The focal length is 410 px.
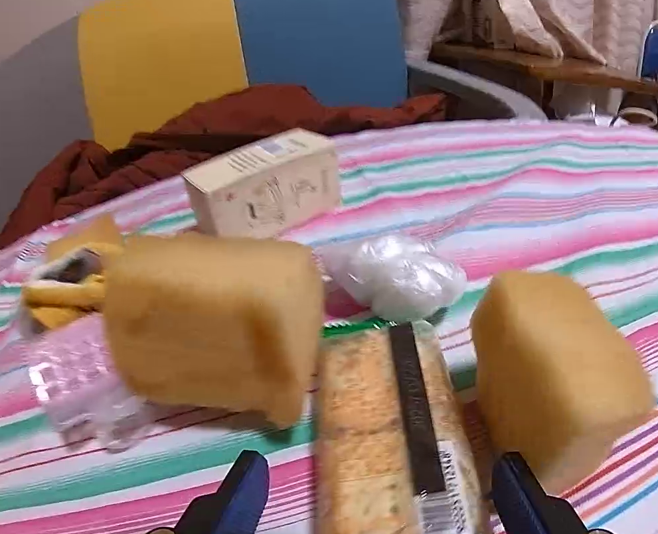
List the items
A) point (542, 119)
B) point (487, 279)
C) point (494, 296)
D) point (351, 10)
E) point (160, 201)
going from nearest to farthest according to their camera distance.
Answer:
point (494, 296)
point (487, 279)
point (160, 201)
point (542, 119)
point (351, 10)

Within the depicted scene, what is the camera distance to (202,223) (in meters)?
0.263

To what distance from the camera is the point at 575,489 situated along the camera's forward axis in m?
0.104

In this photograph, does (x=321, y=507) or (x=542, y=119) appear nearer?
(x=321, y=507)

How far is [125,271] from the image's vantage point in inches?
4.87

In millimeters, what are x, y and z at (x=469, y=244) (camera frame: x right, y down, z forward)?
(81, -15, 230)

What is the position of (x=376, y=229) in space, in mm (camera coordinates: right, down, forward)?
(30, -24, 262)

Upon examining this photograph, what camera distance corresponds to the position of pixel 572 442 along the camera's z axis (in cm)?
8.3

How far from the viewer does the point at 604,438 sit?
0.266 feet

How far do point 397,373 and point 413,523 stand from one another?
0.057 metres

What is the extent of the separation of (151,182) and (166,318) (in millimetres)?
425

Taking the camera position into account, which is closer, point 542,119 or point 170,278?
point 170,278

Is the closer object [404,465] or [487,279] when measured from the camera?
[404,465]

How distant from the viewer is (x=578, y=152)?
0.350m

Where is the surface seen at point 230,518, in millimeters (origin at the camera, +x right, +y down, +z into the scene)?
(-24, 56, 79)

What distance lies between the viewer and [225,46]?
800mm

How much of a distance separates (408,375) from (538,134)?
375 millimetres

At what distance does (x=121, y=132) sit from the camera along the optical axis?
0.821 m

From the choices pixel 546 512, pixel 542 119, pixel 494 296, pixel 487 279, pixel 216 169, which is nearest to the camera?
pixel 546 512

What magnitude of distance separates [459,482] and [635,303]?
15.6 cm

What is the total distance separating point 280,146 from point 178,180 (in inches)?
6.79

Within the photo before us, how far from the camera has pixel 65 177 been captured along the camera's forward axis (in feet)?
1.701

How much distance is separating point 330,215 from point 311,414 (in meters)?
0.161
